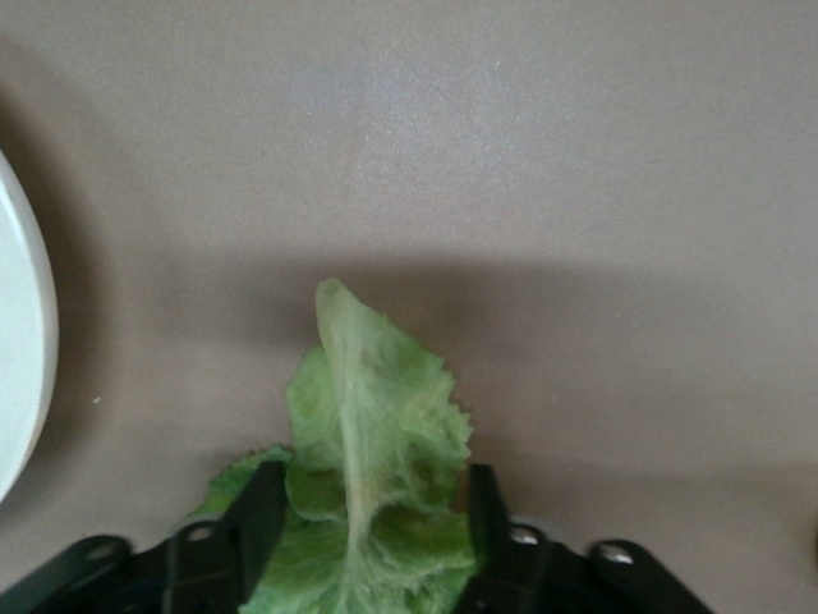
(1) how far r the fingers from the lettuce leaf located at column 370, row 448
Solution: 27 mm.
